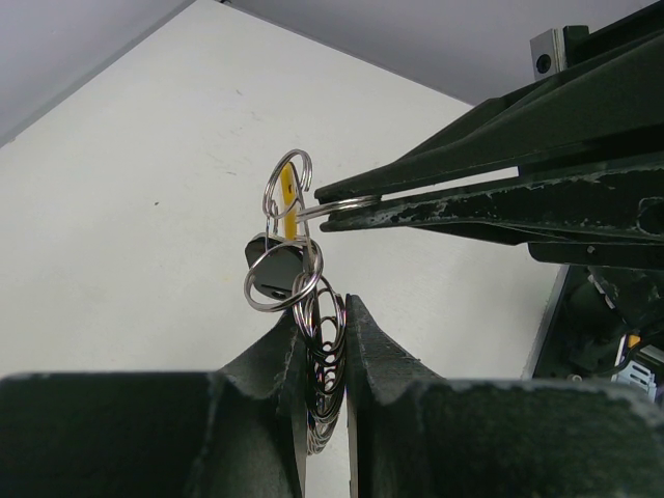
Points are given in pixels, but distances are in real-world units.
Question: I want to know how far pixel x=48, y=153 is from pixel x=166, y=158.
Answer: 159 millimetres.

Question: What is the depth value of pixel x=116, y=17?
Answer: 624 millimetres.

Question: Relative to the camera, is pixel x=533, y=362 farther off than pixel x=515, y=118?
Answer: Yes.

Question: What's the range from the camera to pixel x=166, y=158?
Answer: 538 millimetres.

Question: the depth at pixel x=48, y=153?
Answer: 536 millimetres.

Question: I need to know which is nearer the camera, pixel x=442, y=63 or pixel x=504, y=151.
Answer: Pixel x=504, y=151.

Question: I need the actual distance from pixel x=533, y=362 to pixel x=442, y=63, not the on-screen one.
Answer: 473 millimetres.

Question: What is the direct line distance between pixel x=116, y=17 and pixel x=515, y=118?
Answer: 732 millimetres.

